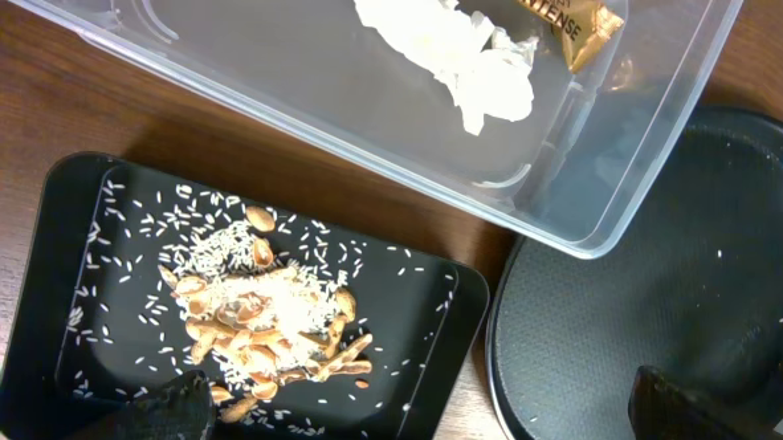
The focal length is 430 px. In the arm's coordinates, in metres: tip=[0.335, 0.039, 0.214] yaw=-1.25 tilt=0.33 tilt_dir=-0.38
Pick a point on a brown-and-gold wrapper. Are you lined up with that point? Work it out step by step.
Brown-and-gold wrapper: pixel (584, 21)
Going straight down, the gripper lands at: (356, 221)
Gap right in the image: about 0.147 m
Gap up in the image: about 0.135 m
Image right, in the arm's axes = (cos(yaw), sin(yaw)) = (cos(-1.25), sin(-1.25)) = (0.315, -0.949)
Image up, in the arm's axes = (-sin(yaw), cos(yaw)) = (0.949, 0.315)
Move = gap right * image right + gap up * image up = 0.147 * (0.315, -0.949) + 0.135 * (0.949, 0.315) = (0.174, -0.097) m
New position = tip + move = (0.335, 0.039) + (0.174, -0.097) = (0.509, -0.058) m
Distance to move = sqrt(0.174^2 + (-0.097)^2) = 0.199 m
Lined up (within 0.02 m)? 0.199 >= 0.02, so no
